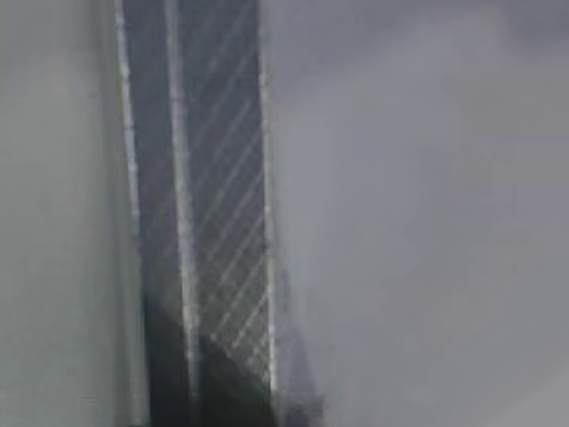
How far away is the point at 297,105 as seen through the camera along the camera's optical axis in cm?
11.6

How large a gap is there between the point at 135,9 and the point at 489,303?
0.195 feet

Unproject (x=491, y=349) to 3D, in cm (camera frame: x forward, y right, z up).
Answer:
(13.2, 2.7, -1.8)

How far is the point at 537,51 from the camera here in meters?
0.123

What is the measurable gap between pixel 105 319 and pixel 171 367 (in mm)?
10

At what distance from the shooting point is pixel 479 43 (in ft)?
0.396

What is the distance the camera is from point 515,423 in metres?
0.137

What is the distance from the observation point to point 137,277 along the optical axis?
0.377ft

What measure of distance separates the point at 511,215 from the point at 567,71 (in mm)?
19

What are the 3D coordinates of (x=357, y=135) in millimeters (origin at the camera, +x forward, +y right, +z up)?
(119, 9, 9)

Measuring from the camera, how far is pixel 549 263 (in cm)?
13.1

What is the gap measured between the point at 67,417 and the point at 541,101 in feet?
0.232

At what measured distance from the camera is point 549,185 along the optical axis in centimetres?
12.8

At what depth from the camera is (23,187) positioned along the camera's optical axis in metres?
0.112

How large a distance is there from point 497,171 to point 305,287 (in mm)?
28

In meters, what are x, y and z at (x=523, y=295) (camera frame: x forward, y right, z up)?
(0.132, 0.031, -0.011)

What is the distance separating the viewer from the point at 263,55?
0.113 metres
